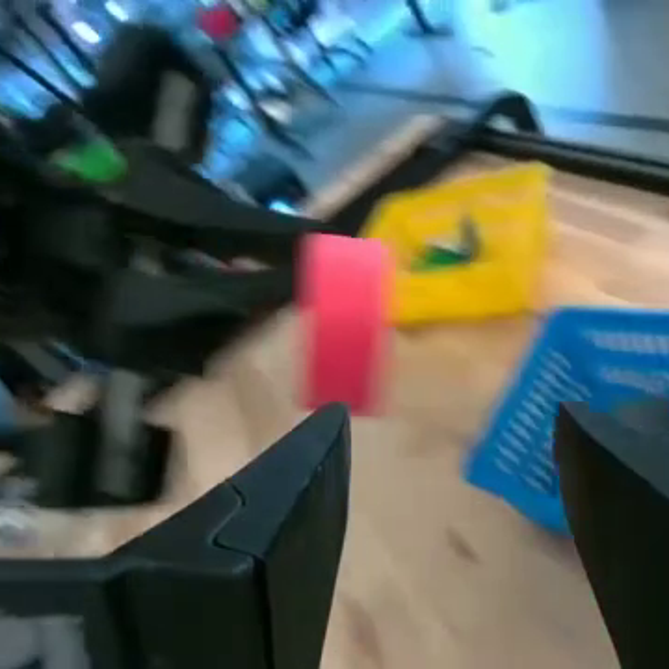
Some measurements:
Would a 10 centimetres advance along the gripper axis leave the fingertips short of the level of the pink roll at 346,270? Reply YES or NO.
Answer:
NO.
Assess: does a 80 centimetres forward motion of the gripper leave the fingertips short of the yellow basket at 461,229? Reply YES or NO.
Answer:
NO.
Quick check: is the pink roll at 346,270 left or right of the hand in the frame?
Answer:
left
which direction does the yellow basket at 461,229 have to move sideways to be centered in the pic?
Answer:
left
